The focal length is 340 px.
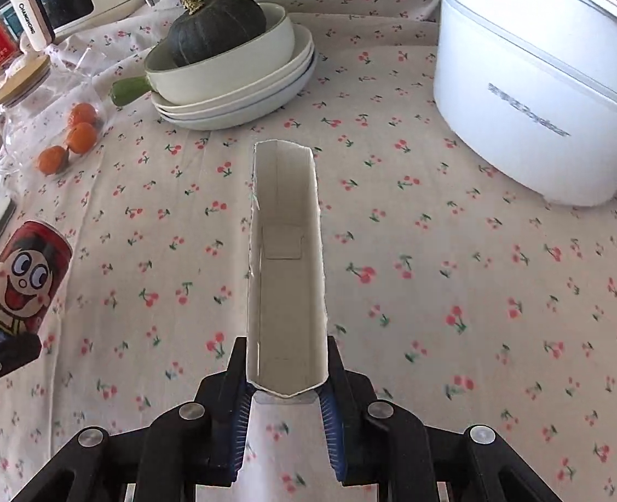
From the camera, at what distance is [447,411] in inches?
6.26

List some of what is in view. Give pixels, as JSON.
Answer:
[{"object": "open blue-and-white cardboard box", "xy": [286, 259]}]

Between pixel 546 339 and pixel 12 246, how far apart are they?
353mm

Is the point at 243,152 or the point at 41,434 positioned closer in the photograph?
the point at 41,434

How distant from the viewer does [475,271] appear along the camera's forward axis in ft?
0.67

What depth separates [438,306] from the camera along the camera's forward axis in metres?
0.19

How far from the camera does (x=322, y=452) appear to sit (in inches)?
6.05

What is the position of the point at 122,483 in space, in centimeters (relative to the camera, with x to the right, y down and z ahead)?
(-4.2, 5.3, 5.5)

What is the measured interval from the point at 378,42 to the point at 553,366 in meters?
0.39

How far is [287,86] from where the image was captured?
0.884 feet

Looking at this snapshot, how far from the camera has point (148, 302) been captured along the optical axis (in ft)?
0.72

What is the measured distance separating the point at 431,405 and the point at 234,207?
0.19 meters

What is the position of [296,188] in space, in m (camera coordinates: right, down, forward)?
(-0.004, -0.023, 0.125)

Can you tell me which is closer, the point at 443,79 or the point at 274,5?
the point at 443,79

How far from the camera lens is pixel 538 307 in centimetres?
18.5

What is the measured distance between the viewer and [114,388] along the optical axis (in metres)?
0.19

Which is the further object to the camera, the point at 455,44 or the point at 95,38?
the point at 95,38

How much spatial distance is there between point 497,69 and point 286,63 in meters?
0.18
